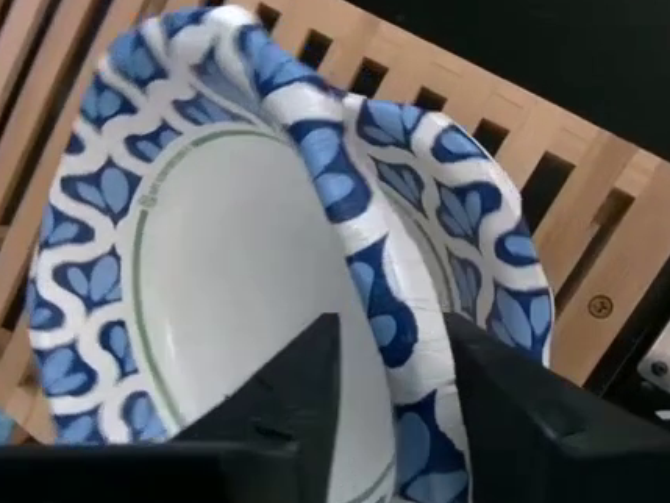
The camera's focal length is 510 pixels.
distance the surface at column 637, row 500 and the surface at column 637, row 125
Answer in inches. About 13.2 inches, straight-line.
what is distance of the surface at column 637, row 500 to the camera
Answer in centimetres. I'd say 4.4 centimetres.
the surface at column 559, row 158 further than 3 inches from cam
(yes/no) Yes.
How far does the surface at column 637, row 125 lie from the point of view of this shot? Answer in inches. About 12.5 inches.
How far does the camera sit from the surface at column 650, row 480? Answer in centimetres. It's 4.2 centimetres away.
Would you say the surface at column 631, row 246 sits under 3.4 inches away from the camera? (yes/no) No.
